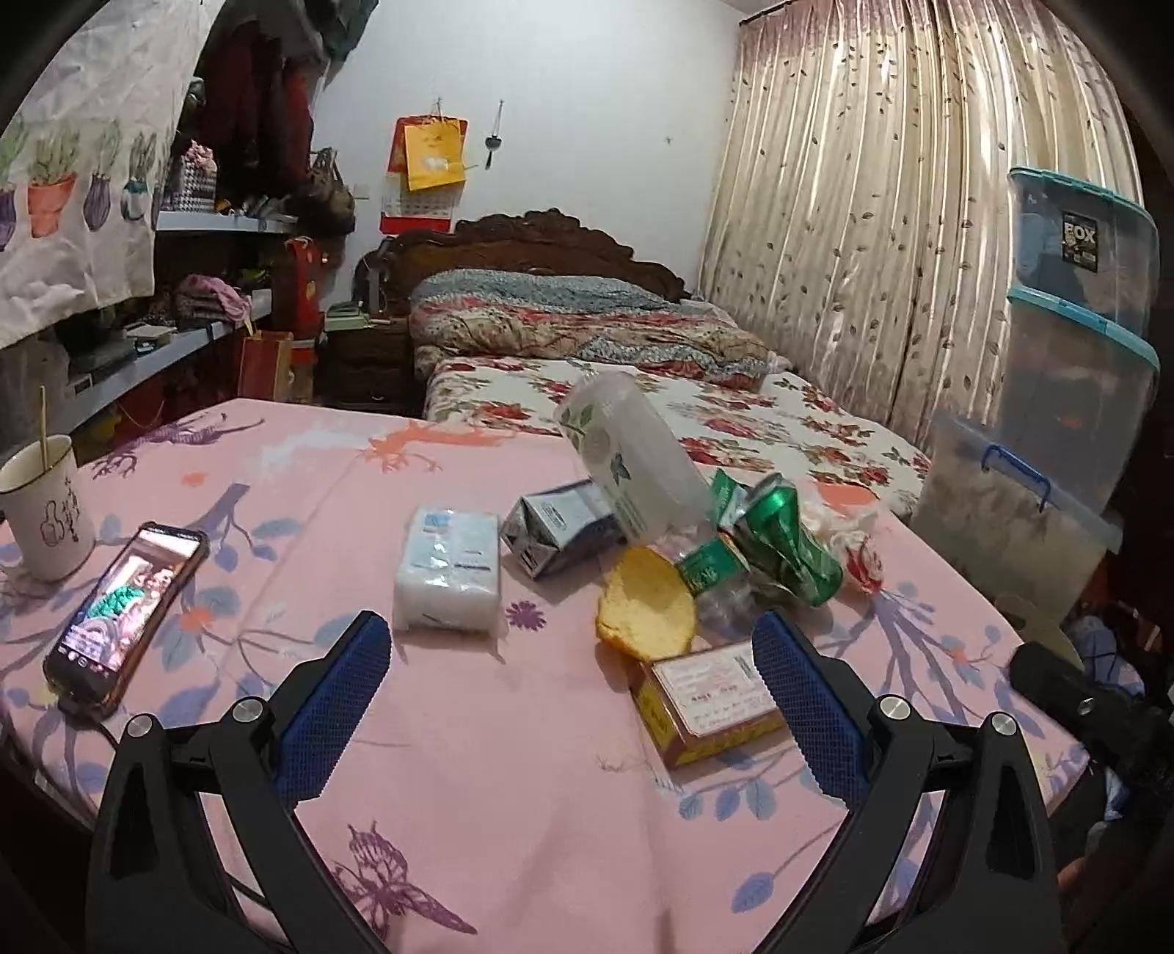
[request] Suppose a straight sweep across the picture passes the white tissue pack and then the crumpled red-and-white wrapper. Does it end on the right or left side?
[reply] right
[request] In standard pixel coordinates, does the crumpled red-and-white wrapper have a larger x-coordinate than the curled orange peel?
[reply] yes
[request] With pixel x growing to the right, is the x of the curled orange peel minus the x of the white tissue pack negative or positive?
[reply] positive
